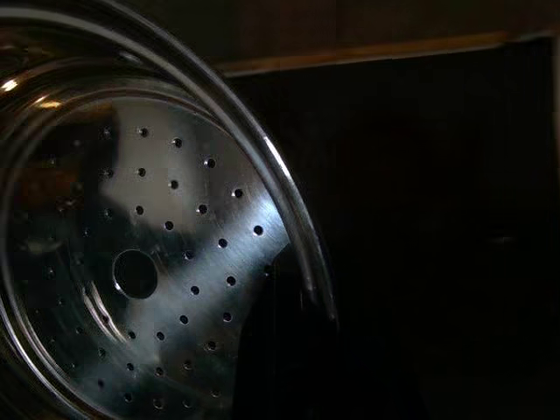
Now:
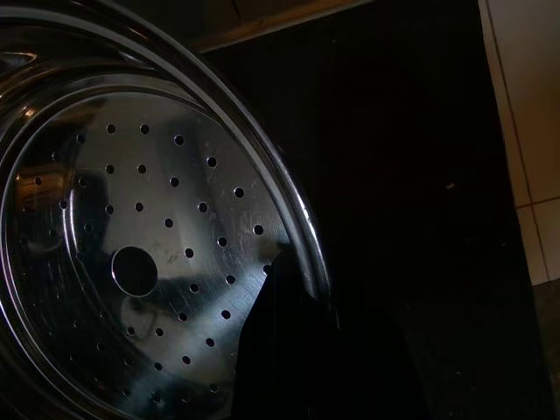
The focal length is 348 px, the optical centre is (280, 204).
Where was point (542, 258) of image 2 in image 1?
out of view
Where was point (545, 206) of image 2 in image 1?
out of view
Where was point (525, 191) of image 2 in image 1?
out of view
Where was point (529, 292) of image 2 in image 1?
out of view
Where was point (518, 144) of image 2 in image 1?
out of view
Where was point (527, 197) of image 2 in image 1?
out of view
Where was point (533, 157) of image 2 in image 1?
out of view
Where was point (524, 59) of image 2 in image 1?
out of view
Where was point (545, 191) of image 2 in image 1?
out of view
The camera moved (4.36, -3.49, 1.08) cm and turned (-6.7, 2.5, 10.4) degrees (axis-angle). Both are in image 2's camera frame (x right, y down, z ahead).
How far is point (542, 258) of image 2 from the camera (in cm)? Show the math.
Match in image 1: out of view, so can't triangulate
Estimated depth ≈ 52.5 cm
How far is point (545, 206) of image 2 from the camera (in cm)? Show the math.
Match in image 1: out of view, so can't triangulate
Estimated depth ≈ 52.9 cm
